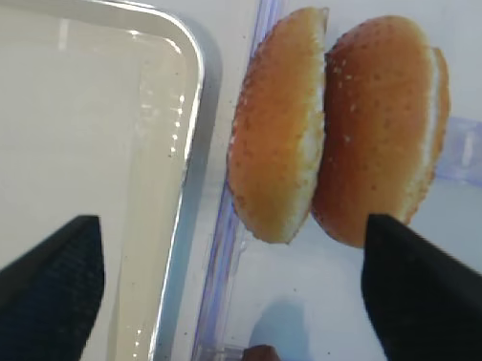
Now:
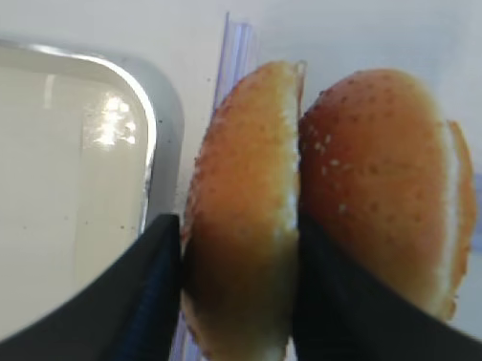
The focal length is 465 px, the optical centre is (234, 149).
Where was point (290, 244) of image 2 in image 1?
[318, 121]
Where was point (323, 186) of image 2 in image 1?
[340, 95]
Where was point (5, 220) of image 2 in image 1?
[75, 147]
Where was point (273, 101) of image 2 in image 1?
[305, 28]
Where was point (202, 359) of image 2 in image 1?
[231, 269]
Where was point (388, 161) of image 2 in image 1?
[388, 71]
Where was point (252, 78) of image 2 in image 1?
[289, 15]
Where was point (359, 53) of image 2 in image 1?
[368, 15]
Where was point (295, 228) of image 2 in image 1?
[322, 111]
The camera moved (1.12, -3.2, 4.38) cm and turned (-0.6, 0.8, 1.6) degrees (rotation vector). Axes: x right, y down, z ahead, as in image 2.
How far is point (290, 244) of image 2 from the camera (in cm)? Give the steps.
Same point in image 1: (318, 121)
Lens distortion: small
Corrected for the turn = (318, 121) rotated by (0.6, -0.8, -1.6) degrees = (310, 114)
Parallax in y = 114 − 244 = -130 px
Pixels from centre = 114 − 149 = -35 px
Depth = (focal length × move down − pixels from centre × move ahead) / parallax = (465 × (-3.2) − (-35) × 4.38) / (-130) = (-1488 − (-153.3)) / (-130) = -1334.7 / (-130) = 10.3 cm
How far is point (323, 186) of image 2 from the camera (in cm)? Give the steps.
Same point in image 1: (340, 95)
Lens distortion: small
Corrected for the turn = (340, 95) rotated by (0.6, -0.8, -1.6) degrees = (332, 87)
Parallax in y = 87 − 186 = -99 px
Pixels from centre = 87 − 149 = -62 px
Depth = (focal length × move down − pixels from centre × move ahead) / parallax = (465 × (-3.2) − (-62) × 4.38) / (-99) = (-1488 − (-271.56)) / (-99) = -1216.44 / (-99) = 12.3 cm
